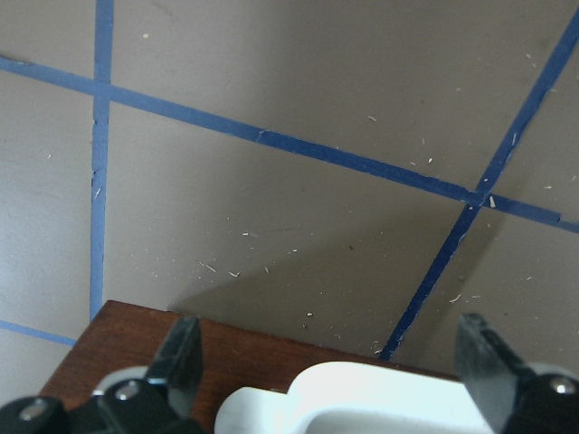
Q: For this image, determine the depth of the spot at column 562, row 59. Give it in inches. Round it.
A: 9 in
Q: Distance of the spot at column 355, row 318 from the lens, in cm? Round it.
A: 33 cm
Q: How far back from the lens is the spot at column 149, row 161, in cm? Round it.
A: 27 cm
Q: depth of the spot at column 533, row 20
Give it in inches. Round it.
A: 8 in
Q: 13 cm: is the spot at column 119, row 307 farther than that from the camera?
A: yes
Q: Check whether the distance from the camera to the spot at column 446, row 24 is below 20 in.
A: yes
